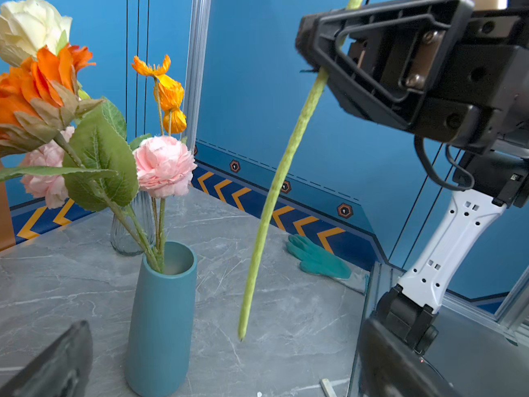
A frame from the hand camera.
Moving the blue vase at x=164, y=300 horizontally to reach the orange poppy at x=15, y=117: right or left?
left
Keeping the gripper fixed, which way in the image must the cream rose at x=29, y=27 be moved to line up with it: left or right?
right
Camera-relative depth: does the blue vase move closer or farther to get to the orange poppy?
closer
To get to the orange poppy, which way along the depth axis does the cream rose move, closer to the camera or farther from it?
closer
